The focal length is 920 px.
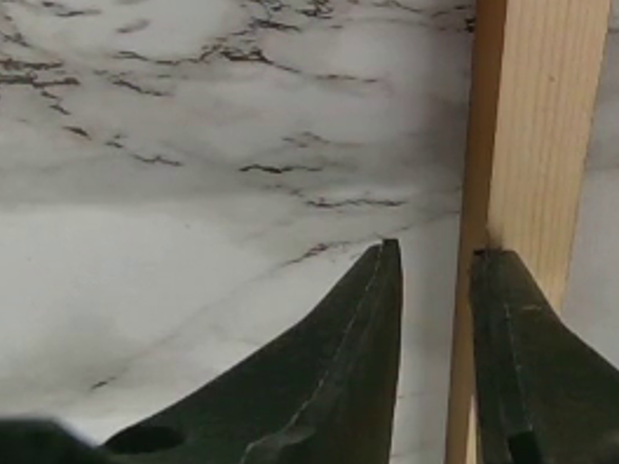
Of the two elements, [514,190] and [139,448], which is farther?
[514,190]

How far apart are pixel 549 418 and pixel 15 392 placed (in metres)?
0.141

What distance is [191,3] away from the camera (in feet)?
0.471

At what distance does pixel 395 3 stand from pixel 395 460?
115 mm

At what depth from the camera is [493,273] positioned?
0.125m

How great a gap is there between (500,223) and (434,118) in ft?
0.076

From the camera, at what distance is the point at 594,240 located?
177 millimetres

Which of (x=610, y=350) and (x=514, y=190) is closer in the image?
(x=514, y=190)

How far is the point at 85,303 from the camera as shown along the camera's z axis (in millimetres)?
182

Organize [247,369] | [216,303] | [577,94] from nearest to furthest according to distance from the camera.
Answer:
[247,369] → [577,94] → [216,303]

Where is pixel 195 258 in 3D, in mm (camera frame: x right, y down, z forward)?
(-20, 5, 176)

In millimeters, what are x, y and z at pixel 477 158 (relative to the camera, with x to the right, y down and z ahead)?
(28, -12, 153)

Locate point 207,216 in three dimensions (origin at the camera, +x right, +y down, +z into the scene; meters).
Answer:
(-0.018, -0.003, 0.170)

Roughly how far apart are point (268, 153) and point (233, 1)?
1.14 inches

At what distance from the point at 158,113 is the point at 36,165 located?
0.074 feet

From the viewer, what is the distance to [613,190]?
6.66 inches

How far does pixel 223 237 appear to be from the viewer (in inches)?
6.81

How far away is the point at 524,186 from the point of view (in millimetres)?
144

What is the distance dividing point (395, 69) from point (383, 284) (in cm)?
4.4

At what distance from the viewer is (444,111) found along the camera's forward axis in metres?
0.157

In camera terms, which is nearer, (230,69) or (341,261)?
(230,69)

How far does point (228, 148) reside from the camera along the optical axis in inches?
6.34

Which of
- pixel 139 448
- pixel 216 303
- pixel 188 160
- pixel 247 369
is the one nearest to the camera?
pixel 139 448
